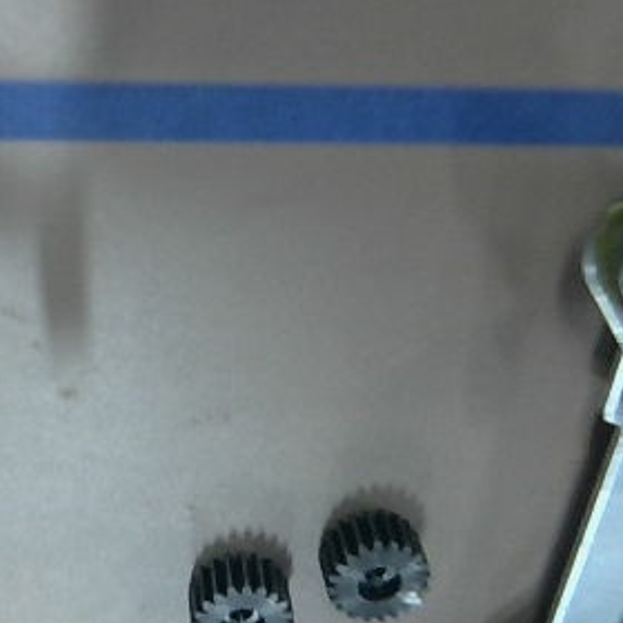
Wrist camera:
Operator: Tell me how wide the gear near (370, 550) is. Measure in millimetres. Just the number.
Robot: 20
